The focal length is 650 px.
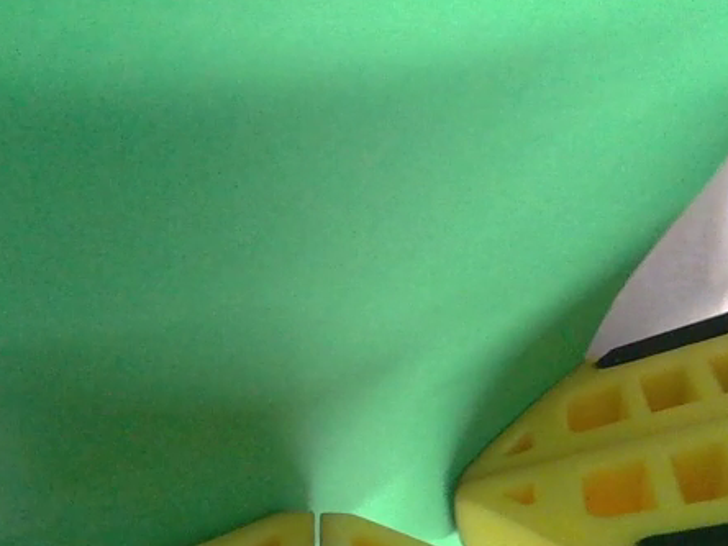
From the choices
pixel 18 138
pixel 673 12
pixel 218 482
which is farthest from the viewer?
pixel 673 12

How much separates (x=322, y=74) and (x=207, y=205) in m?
0.021

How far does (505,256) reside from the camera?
11.2 centimetres

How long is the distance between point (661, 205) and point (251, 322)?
103 mm

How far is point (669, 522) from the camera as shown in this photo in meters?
0.086

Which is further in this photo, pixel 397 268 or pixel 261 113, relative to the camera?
pixel 397 268

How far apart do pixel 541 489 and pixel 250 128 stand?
0.233 ft

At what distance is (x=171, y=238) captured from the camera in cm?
6.9

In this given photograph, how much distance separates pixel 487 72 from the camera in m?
0.098

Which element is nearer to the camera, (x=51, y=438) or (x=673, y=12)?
(x=51, y=438)

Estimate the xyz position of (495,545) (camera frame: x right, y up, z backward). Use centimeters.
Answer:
(2.2, -4.5, -10.5)

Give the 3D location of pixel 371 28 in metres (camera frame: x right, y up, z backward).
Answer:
(0.001, 0.030, -0.080)

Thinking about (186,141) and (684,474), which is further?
(684,474)

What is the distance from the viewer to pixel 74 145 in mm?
60

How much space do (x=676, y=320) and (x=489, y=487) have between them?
8.0 cm

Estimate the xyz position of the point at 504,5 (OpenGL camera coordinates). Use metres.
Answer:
(0.020, 0.038, -0.095)

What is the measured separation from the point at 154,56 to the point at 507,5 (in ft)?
0.180

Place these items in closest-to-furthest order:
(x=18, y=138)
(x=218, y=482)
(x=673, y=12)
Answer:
1. (x=18, y=138)
2. (x=218, y=482)
3. (x=673, y=12)

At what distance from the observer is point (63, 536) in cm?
6.9

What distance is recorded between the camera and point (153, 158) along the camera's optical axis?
0.066 m

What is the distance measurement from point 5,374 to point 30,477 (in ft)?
0.042

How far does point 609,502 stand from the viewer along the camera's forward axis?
100mm

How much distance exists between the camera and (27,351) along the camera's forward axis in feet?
0.201
